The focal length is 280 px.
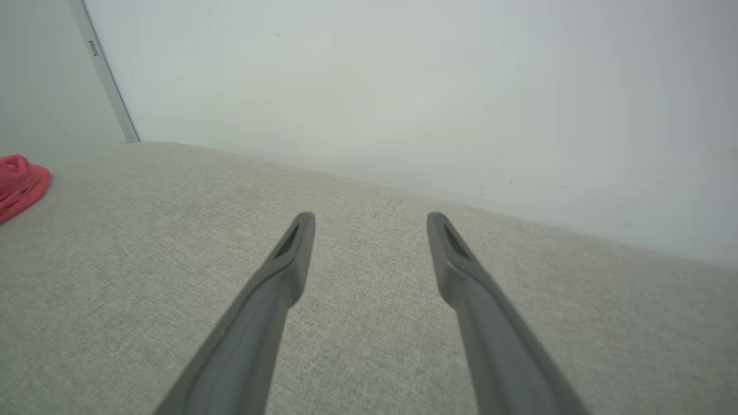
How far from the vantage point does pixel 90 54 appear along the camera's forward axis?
668 mm

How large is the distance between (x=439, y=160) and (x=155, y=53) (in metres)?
0.674

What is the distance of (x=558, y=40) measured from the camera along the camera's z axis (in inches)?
12.80

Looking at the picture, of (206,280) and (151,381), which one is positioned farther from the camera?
(206,280)

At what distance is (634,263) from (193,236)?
15.13 inches

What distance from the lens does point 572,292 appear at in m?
0.198

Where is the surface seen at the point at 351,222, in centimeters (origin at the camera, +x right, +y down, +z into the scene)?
(-1.6, 1.6, 26.9)

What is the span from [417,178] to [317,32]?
288 mm

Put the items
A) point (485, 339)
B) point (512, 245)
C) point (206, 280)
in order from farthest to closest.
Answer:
1. point (512, 245)
2. point (206, 280)
3. point (485, 339)

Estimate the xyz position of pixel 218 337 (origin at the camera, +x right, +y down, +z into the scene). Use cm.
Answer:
(-3.3, 3.0, 6.2)

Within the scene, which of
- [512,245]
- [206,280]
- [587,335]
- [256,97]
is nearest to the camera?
[587,335]

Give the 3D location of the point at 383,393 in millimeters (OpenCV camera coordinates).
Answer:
(8, 96, 141)

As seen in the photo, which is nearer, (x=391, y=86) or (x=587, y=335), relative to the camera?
(x=587, y=335)

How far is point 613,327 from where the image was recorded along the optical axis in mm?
174

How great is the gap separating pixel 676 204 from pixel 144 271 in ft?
1.955

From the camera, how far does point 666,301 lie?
19.3 centimetres

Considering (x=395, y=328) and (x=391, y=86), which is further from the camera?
(x=391, y=86)

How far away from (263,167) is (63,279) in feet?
0.799

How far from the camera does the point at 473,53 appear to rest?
1.211ft

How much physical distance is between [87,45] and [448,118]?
0.899m

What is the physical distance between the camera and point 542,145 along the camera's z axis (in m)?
0.387

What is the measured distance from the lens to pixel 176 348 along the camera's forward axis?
16.0 cm

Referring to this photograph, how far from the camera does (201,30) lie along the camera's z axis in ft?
1.746
